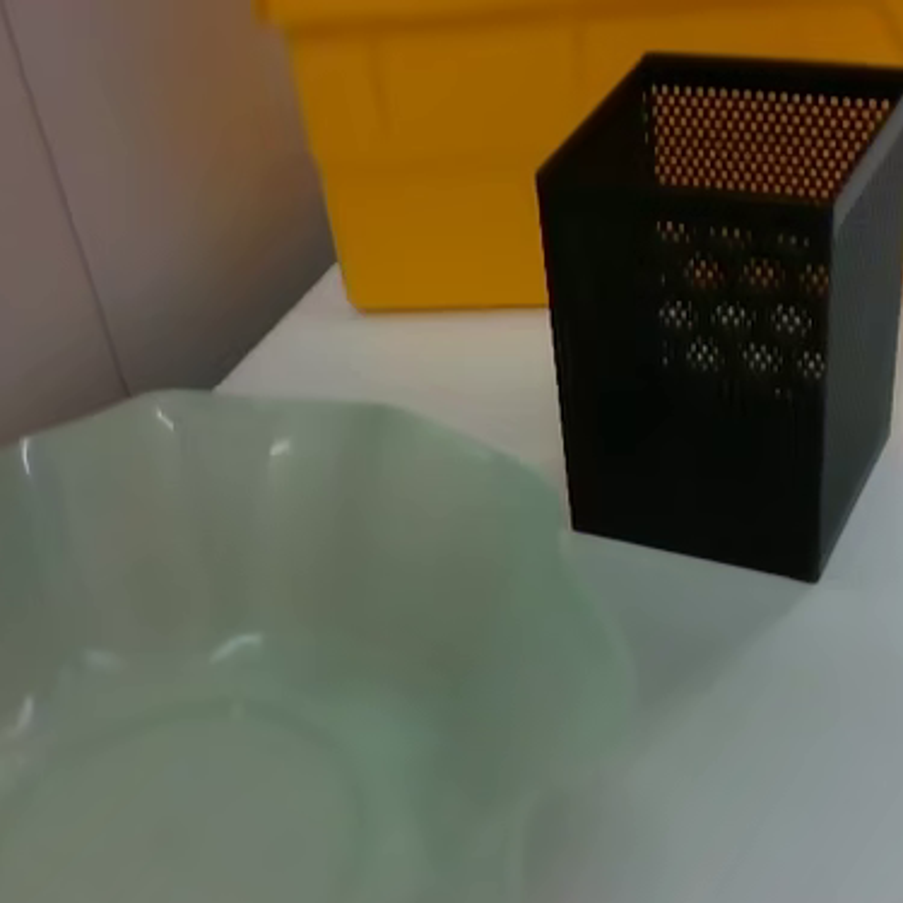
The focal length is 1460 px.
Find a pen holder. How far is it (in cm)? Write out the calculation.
Position in the image: (733, 364)
Edges: (697, 557), (733, 57)
Span in the image = √((733 − 697)² + (557 − 57)²) = 501 px
True span ≈ 12.9 cm
Depth = focal length × true span ÷ span in the image = 1460 × 12.9 ÷ 501 = 37.6 cm
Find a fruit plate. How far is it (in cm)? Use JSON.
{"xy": [167, 844], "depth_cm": 34.2}
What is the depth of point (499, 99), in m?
0.453
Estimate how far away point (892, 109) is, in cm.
34.2
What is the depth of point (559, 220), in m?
0.347
